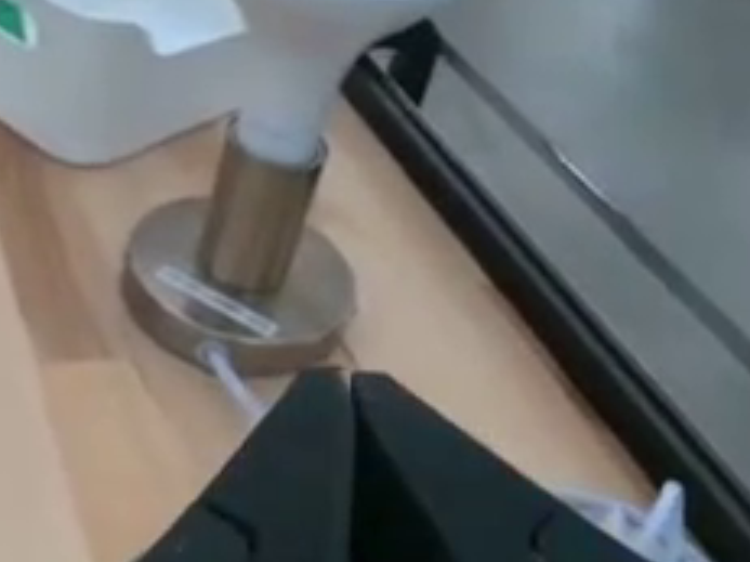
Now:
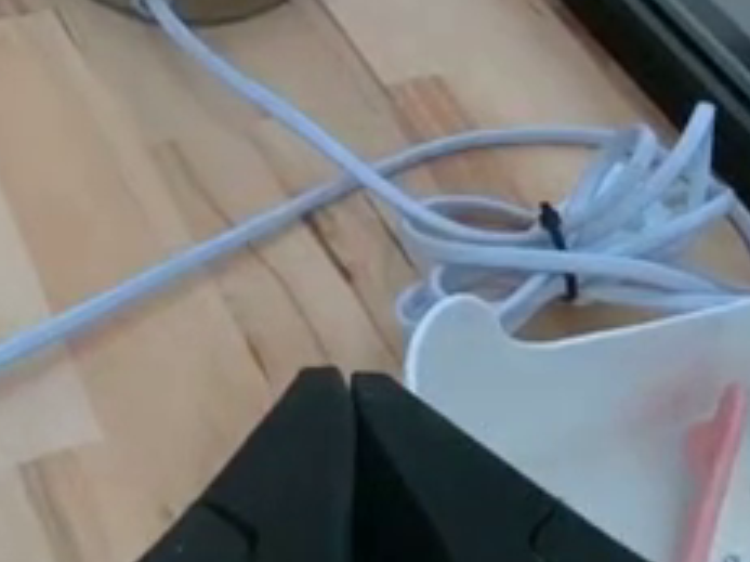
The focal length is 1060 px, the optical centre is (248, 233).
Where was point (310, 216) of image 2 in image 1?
hidden
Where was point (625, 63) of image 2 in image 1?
[616, 431]
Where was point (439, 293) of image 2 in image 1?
out of view
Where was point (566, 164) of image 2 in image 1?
hidden
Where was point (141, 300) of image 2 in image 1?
out of view
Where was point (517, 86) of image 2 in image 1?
[520, 446]
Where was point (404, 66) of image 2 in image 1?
hidden
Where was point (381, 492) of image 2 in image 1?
on the gripper
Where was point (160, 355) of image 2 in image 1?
out of view
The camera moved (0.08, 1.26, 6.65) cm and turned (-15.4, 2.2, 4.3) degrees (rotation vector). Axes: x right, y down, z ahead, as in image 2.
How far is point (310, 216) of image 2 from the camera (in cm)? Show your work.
Same point in image 1: hidden, so can't triangulate
Depth: about 30.2 cm
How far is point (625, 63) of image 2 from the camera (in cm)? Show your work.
Same point in image 1: (616, 431)
Lens distortion: small
Corrected for the turn = (616, 431) rotated by (15.4, -2.2, -4.3) degrees = (570, 117)
Shift in x = 570 - 625 = -55 px
Pixels from centre = 570 - 248 = 322 px
Depth = (focal length * move right - pixels from centre * move ahead) / shift = (1060 * 0.08 - 322 * 6.65) / (-55) = (84.8 - 2141.3) / (-55) = -2056.5 / (-55) = 37.4 cm
